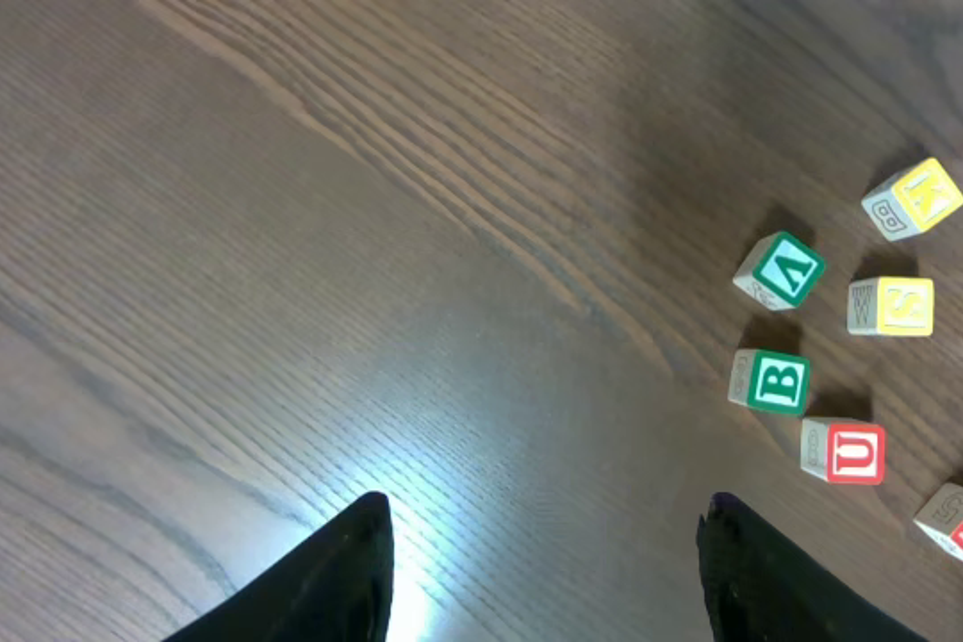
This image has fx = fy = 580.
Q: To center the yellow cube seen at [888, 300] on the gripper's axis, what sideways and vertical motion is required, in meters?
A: Right 0.182 m; down 0.050 m.
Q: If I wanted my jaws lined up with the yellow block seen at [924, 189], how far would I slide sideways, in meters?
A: Right 0.202 m.
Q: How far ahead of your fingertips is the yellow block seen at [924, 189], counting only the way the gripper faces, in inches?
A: 9.2 in.
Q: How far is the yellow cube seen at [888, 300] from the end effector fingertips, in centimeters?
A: 27.9 cm.
